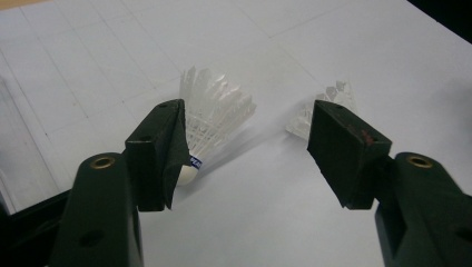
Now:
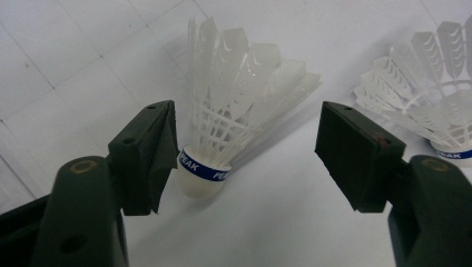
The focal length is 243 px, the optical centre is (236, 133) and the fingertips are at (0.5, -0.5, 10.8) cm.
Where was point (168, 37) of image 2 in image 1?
[166, 94]
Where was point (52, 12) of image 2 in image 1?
[98, 79]
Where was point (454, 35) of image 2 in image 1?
[342, 88]
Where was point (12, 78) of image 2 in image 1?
[62, 110]
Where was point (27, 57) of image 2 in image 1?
[75, 99]
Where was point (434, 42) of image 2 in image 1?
[337, 92]
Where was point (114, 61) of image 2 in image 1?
[130, 105]
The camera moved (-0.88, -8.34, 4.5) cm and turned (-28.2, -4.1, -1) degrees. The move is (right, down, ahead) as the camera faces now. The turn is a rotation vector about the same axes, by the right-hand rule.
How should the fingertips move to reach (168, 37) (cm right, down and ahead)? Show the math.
Match in image 1: (166, 94)
Lens distortion: small
Corrected for the turn = (166, 94) rotated by (28.2, 4.1, 1) degrees = (173, -51)
Parallax in y = -51 − 37 = -88 px
Pixels from centre = -51 − 133 = -184 px
Depth = (focal length × move down − pixels from centre × move ahead) ÷ parallax = (243 × (-8.34) − (-184) × 4.5) ÷ (-88) = (-2026.62 − (-828)) ÷ (-88) = -1198.62 ÷ (-88) = 13.6 cm
Right of the camera = (x − centre x) × depth ÷ focal length = (168 − 236) × 13.6 ÷ 243 = -3.8 cm
Down from the camera = (y − centre y) × depth ÷ focal length = (37 − 133) × 13.6 ÷ 243 = -5.4 cm
From the fingertips = (right, down, depth) − fingertips = (-3.8, -5.4, 13.6) − (0.5, -0.5, 10.8) = (-4.3, -4.9, 2.8) cm
Between the fingers? no
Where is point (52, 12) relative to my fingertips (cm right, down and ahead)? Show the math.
Match in image 1: (98, 79)
Lens distortion: small
Corrected for the turn = (98, 79) rotated by (28.2, 4.1, 1) degrees = (88, -73)
Parallax in y = -73 − 12 = -85 px
Pixels from centre = -73 − 133 = -206 px
Depth = (focal length × move down − pixels from centre × move ahead) ÷ parallax = (243 × (-8.34) − (-206) × 4.5) ÷ (-85) = (-2026.62 − (-927)) ÷ (-85) = -1099.62 ÷ (-85) = 12.9 cm
Right of the camera ≈ -9.9 cm
Down from the camera ≈ -6.5 cm
From the fingertips = (right, down, depth) − fingertips = (-9.9, -6.5, 12.9) − (0.5, -0.5, 10.8) = (-10.4, -6.0, 2.1) cm
Between the fingers? no
